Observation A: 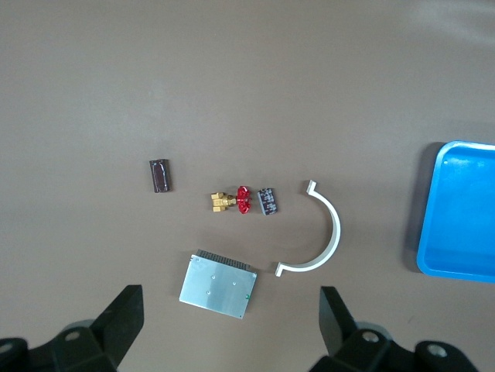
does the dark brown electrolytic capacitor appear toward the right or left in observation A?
Left.
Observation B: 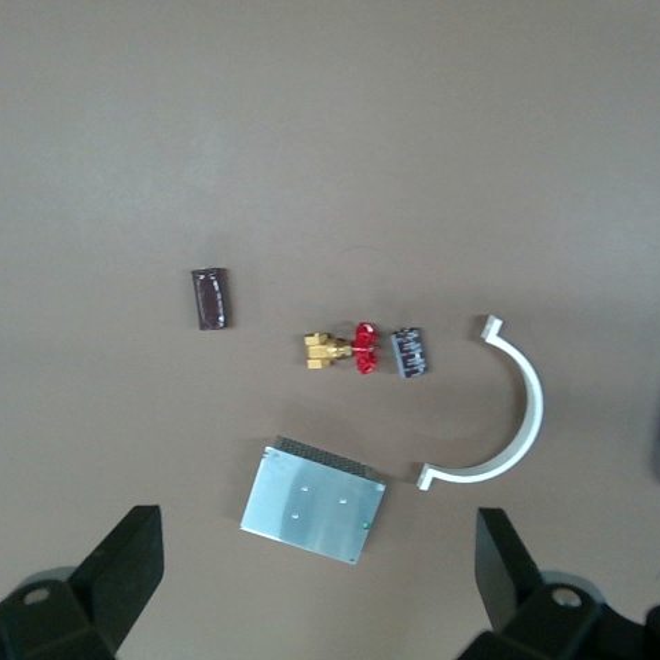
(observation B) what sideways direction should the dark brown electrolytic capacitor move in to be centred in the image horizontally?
Right.
